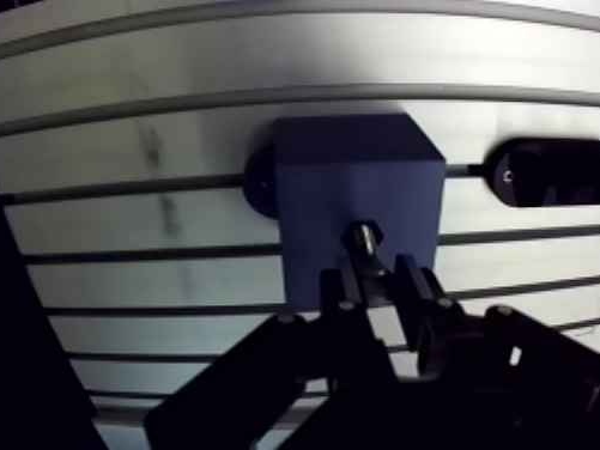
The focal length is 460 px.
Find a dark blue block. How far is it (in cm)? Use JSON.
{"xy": [359, 163], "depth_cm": 19.3}
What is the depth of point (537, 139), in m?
0.255
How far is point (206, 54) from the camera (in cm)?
23.2
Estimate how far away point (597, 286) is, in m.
0.323
